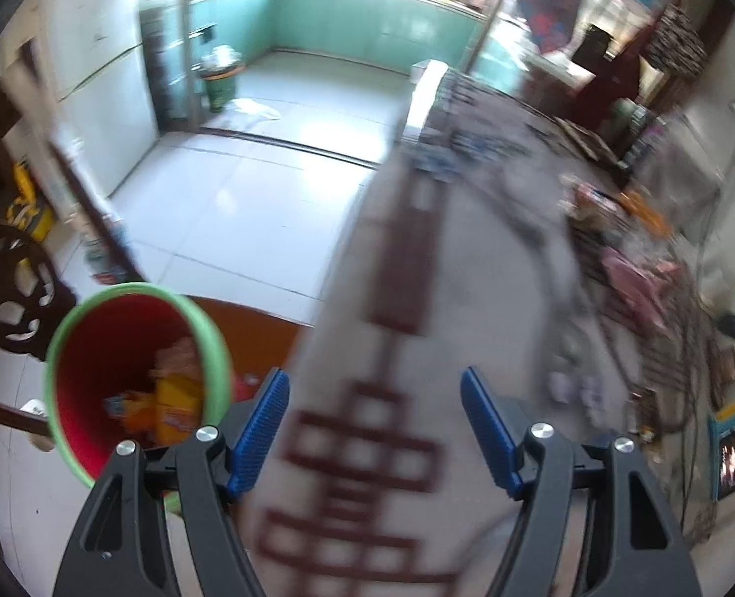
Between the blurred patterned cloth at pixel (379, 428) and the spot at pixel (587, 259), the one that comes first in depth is the blurred patterned cloth at pixel (379, 428).
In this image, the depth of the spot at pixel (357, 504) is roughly 15.7cm.
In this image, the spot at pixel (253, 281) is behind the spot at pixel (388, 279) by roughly 76.8cm.
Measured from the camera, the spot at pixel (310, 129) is 142.9cm away.
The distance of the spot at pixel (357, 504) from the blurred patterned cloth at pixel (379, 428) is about 5.3cm.
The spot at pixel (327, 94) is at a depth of 164.0cm.
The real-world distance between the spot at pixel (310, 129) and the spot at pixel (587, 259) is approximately 152.9cm.
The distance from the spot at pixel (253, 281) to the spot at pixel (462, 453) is 95.0cm.
